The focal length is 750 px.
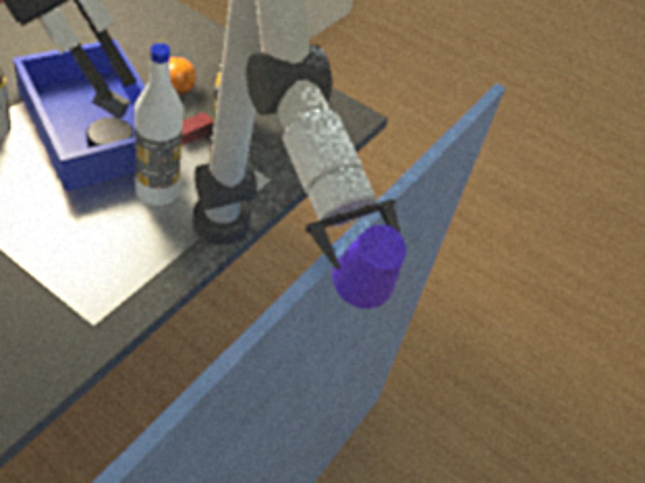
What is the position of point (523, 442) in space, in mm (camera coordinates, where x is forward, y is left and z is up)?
(2171, -547, -540)

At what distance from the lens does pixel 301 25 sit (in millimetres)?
849

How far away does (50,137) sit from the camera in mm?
1245

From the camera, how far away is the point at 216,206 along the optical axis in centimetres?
118.6

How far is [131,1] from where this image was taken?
1.68 m

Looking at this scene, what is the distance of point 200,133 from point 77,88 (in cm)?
27.6

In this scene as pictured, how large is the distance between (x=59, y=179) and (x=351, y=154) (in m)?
0.67

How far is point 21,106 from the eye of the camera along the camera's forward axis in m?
1.39

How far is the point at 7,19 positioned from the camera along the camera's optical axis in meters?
1.56

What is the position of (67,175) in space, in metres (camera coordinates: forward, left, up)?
(1.247, 0.431, 0.113)

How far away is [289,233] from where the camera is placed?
252.4 cm

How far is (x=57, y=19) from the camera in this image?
82.3 centimetres

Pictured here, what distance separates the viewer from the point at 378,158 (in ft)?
9.32

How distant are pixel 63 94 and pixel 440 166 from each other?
74.2 centimetres

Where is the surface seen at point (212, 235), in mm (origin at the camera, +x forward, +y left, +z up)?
(1231, 180, 12)
